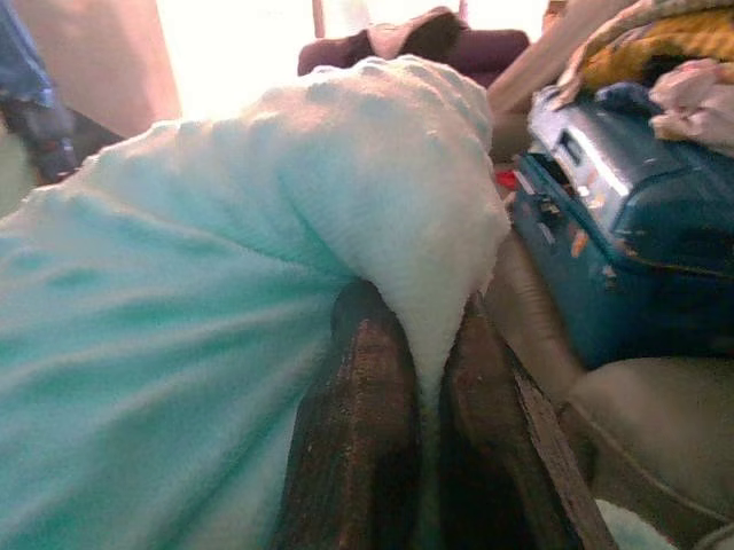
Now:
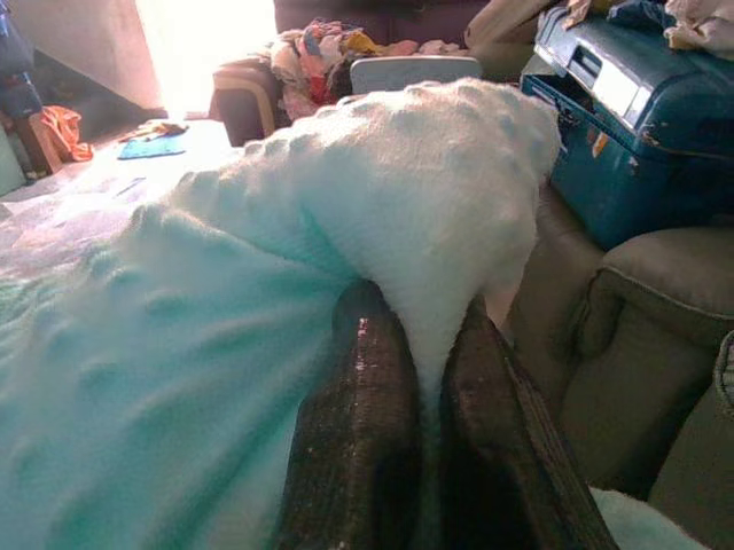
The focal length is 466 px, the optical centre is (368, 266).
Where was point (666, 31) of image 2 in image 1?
[653, 120]
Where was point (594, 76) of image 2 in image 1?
[577, 164]
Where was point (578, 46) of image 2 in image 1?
[564, 130]
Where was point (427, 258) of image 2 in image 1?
moved
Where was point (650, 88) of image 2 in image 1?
[629, 187]
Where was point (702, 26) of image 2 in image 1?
[692, 117]
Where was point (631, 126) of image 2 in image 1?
[606, 230]
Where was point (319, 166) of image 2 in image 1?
moved
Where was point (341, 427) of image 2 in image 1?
on the gripper
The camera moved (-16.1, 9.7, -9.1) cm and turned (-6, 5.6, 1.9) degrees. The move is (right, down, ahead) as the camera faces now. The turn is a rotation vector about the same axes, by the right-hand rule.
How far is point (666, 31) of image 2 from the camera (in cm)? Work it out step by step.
In image 1: (653, 120)
Lens distortion: small
With the camera's turn undone = (653, 120) rotated by (6, -5.6, -1.9) degrees = (598, 65)
Disparity in x = 598 − 666 = -68 px
Pixels from centre = 598 − 368 = 230 px
Depth = (focal length × move right − pixels from centre × move ahead) ÷ disparity = (466 × (-16.1) − 230 × (-9.1)) ÷ (-68) = (-7502.6 − (-2093)) ÷ (-68) = -5409.6 ÷ (-68) = 79.6 cm
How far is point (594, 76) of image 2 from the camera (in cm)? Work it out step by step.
In image 1: (577, 164)
Lens distortion: small
With the camera's turn undone = (577, 164) rotated by (6, -5.6, -1.9) degrees = (525, 110)
Disparity in x = 525 − 594 = -69 px
Pixels from centre = 525 − 368 = 157 px
Depth = (focal length × move right − pixels from centre × move ahead) ÷ disparity = (466 × (-16.1) − 157 × (-9.1)) ÷ (-69) = (-7502.6 − (-1428.7)) ÷ (-69) = -6073.9 ÷ (-69) = 88.0 cm
